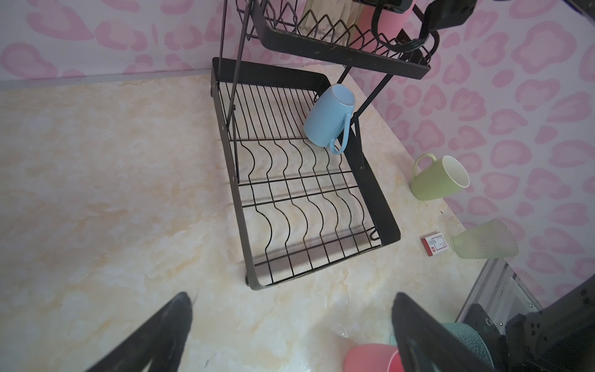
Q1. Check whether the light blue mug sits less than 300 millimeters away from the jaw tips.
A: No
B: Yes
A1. A

